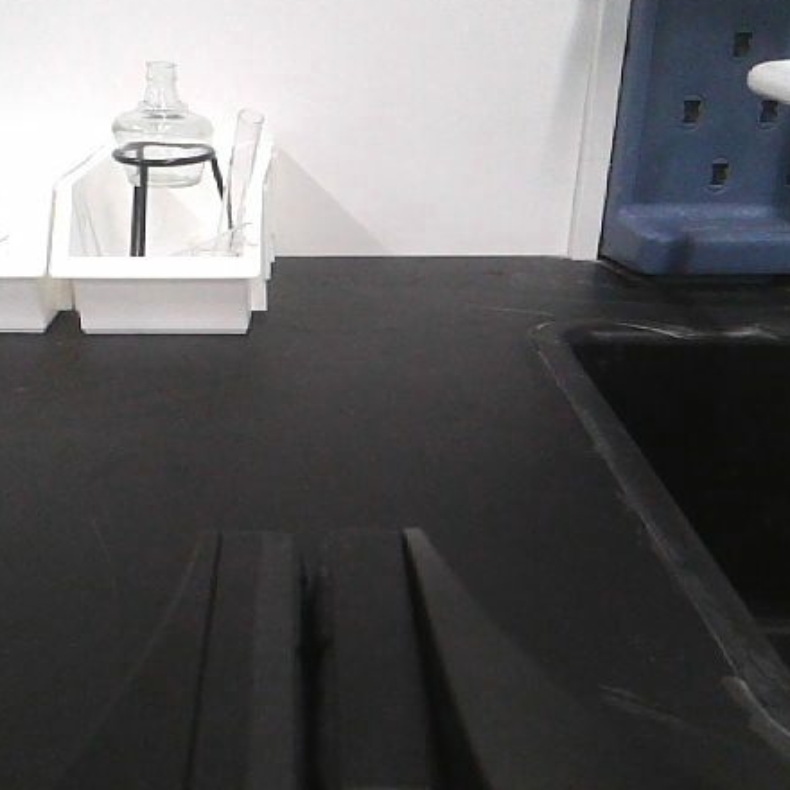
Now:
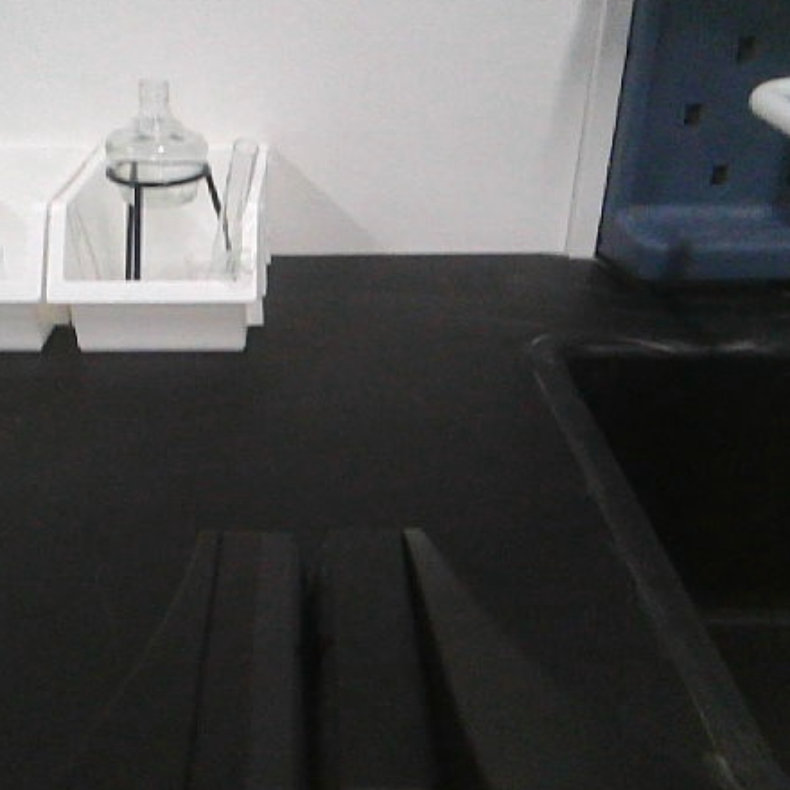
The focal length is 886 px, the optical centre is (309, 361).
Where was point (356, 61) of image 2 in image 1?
[360, 60]
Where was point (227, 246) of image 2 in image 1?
[230, 226]
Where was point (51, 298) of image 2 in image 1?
[54, 273]
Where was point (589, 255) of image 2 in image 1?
[592, 257]
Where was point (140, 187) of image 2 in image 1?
[146, 167]
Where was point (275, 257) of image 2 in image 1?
[279, 258]
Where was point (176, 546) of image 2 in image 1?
[178, 498]
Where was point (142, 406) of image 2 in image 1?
[145, 377]
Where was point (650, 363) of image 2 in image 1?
[656, 348]
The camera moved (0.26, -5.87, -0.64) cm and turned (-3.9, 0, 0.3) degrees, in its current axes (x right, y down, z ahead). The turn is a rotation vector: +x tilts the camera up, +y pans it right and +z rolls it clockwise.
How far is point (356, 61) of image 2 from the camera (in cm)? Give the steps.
Match in image 1: (360, 60)
Lens distortion: small
Without the rotation = (360, 60) rotated by (3.9, 0, -0.3) degrees = (360, -9)
Shift in y = -9 - 61 = -70 px
Pixels from centre = -9 - 361 = -370 px
Depth = (focal length · move down - pixels from centre · move ahead) / shift = (886 · (-5.87) - (-370) · (-0.64)) / (-70) = (-5200.82 - 236.8) / (-70) = -5437.62 / (-70) = 77.7 cm
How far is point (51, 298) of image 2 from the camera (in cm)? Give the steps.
Match in image 1: (54, 273)
Lens distortion: small
Without the rotation = (54, 273) rotated by (3.9, 0, -0.3) degrees = (51, 213)
Shift in y = 213 - 298 = -85 px
Pixels from centre = 213 - 361 = -148 px
Depth = (focal length · move down - pixels from centre · move ahead) / shift = (886 · (-5.87) - (-148) · (-0.64)) / (-85) = (-5200.82 - 94.72) / (-85) = -5295.54 / (-85) = 62.3 cm
